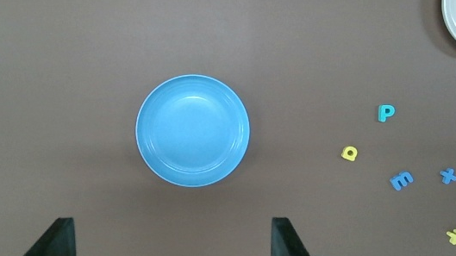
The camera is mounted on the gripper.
Laterally, the blue plate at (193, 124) lies away from the gripper tips by 0.7 centimetres to the right.
Counting only the direction the gripper points, the blue plate is ahead of the jaw tips by 43.2 centimetres.
